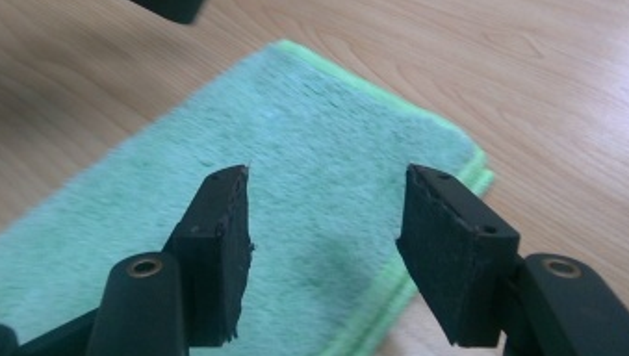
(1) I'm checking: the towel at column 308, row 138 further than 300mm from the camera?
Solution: no
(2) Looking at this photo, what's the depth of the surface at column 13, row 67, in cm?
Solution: approximately 21.4cm
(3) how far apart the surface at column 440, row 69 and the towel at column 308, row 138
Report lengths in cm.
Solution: approximately 8.4cm
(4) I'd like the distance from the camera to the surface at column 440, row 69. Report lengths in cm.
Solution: approximately 20.8cm
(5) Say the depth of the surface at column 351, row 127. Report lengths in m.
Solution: approximately 0.176m
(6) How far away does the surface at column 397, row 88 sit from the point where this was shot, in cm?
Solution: approximately 20.0cm
